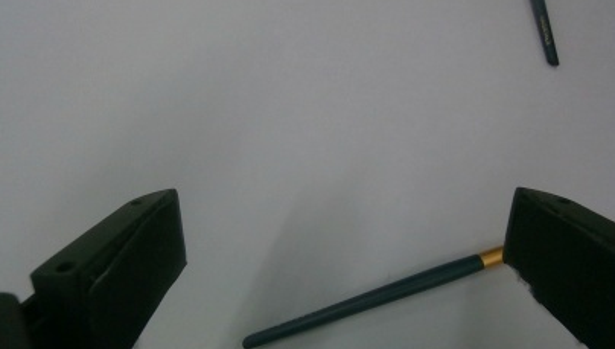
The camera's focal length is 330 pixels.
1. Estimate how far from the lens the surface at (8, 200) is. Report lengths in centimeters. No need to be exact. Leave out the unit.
17
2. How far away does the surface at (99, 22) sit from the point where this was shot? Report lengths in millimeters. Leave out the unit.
220
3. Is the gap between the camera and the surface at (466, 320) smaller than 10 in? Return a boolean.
true
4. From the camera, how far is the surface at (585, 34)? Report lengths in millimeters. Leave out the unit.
212
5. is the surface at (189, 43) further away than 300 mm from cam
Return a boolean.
false
